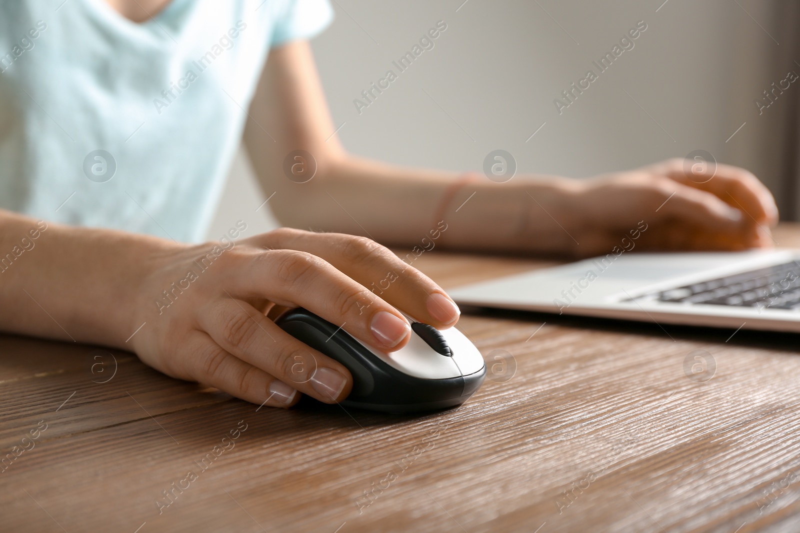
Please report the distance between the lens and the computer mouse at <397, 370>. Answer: 42.1 cm
